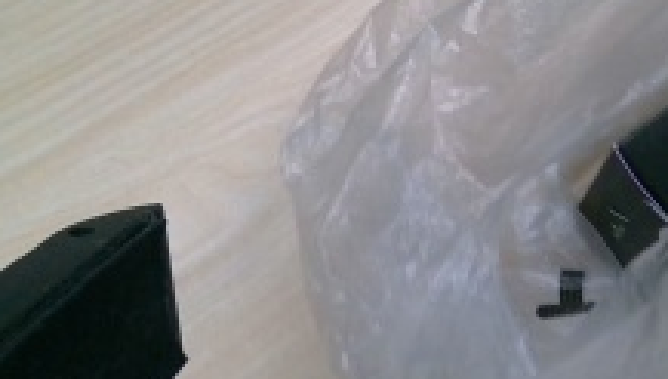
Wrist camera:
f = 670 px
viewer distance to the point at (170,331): 9.6 centimetres
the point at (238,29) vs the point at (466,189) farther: the point at (238,29)
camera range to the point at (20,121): 25.4 centimetres
